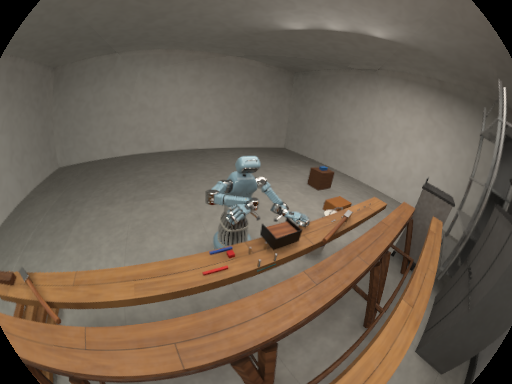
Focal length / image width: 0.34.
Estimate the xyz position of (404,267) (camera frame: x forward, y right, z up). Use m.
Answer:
(1.738, 2.199, -1.118)

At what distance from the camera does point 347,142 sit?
5.817m

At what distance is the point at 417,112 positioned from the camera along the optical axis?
322.0cm

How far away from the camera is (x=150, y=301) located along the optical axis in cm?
61.7

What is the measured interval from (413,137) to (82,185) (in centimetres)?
950.5

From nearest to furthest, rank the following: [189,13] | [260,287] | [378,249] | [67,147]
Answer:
[378,249], [260,287], [189,13], [67,147]

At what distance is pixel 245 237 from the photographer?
74.11 inches

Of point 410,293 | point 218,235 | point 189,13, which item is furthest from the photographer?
point 189,13

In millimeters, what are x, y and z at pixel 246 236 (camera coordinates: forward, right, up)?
(1897, -106, -496)

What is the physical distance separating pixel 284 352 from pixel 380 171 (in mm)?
5867

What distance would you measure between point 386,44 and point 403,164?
356.2cm

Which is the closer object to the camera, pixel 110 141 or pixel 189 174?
pixel 189 174

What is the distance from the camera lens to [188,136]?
21.443 feet

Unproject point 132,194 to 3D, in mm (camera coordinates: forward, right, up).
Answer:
(3018, -2592, -52)

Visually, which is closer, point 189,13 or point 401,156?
point 189,13

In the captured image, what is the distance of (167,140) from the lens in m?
6.158

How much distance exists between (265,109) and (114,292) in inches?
333.07

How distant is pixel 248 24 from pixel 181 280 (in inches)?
208.96

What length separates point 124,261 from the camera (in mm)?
1598

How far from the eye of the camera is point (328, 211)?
2714 millimetres

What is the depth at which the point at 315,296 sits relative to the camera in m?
0.621

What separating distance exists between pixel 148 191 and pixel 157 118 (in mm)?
3967
